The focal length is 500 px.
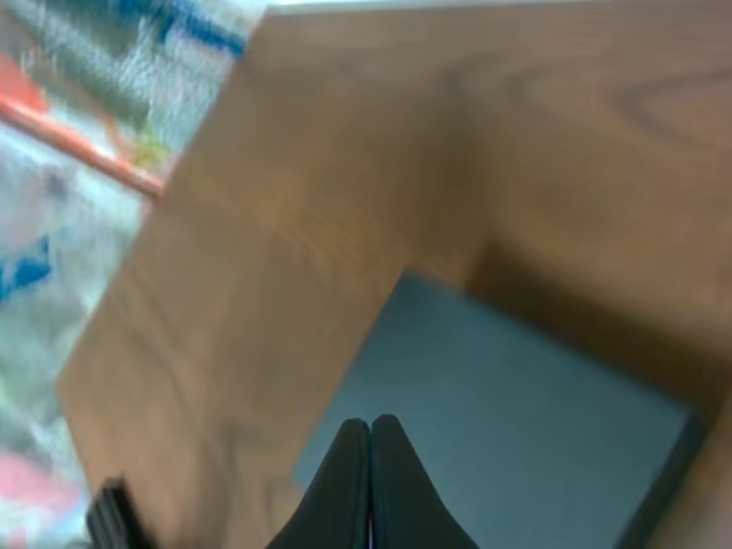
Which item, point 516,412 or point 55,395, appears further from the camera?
point 55,395

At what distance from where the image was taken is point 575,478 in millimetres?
254

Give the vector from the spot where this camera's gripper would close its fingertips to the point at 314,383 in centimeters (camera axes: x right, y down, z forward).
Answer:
(-5.1, 7.6, 40.8)

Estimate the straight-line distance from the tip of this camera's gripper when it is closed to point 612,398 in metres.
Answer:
0.209

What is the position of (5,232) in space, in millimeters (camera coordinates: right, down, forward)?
(-599, -70, 811)

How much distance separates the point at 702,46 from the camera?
0.377m

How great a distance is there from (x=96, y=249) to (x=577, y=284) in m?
0.843

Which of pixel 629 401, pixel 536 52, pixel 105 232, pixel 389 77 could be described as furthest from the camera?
pixel 105 232

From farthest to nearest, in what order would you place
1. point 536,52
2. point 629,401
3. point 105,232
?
point 105,232, point 536,52, point 629,401

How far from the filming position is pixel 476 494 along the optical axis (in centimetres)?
28.2

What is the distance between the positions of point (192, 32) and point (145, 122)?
0.587 feet

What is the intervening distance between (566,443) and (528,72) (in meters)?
0.357

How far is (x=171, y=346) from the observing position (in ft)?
2.281

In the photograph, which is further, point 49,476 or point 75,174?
point 49,476

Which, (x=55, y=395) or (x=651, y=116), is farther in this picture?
(x=55, y=395)

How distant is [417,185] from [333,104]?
219mm

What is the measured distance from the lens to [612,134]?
39.8 centimetres

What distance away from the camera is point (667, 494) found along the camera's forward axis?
295 millimetres

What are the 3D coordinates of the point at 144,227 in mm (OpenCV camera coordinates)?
(-401, -84, 890)

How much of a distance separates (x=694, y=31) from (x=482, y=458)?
14.43 inches

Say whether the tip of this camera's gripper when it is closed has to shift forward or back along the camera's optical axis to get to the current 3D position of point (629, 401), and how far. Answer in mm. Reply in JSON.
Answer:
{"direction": "forward", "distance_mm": 156}

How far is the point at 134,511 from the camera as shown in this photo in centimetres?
61.5

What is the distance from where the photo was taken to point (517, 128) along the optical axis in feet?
1.502

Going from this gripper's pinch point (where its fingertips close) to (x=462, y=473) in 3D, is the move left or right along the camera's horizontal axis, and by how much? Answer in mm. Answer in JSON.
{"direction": "right", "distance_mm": 58}

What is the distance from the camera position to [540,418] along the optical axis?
275 mm

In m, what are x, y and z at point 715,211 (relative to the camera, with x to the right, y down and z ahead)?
(0.236, -0.043, 0.332)

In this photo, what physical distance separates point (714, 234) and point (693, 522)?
0.593 ft
